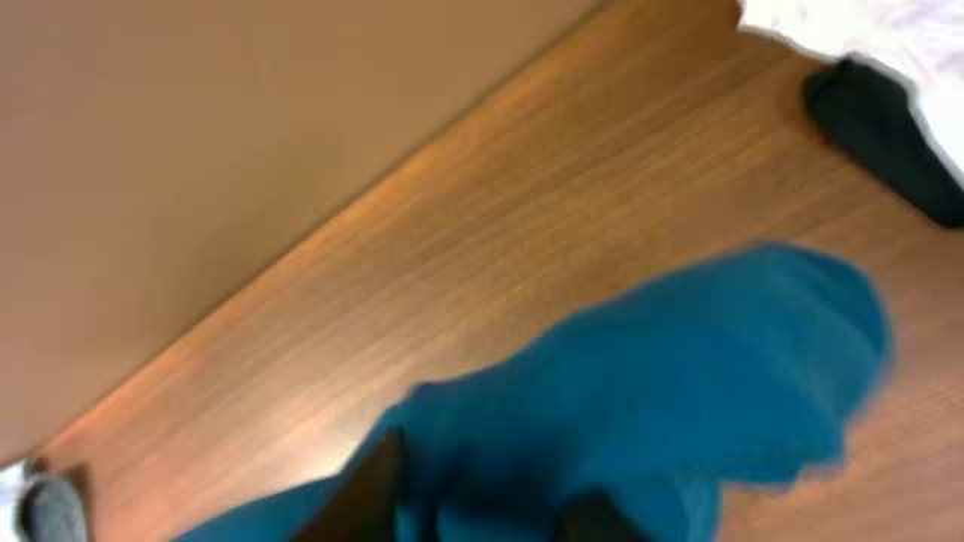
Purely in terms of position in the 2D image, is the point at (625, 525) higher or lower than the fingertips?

Lower

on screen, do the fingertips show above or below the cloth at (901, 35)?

Below

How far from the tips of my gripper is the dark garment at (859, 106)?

14.4 inches

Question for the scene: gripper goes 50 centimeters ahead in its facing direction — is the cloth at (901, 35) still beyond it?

No

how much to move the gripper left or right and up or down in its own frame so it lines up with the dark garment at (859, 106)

Right 9.8 inches / up 1.5 inches

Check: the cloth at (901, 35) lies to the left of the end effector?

No

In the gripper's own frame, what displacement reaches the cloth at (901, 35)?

Right 10.5 inches / up 3.1 inches / forward 10.6 inches

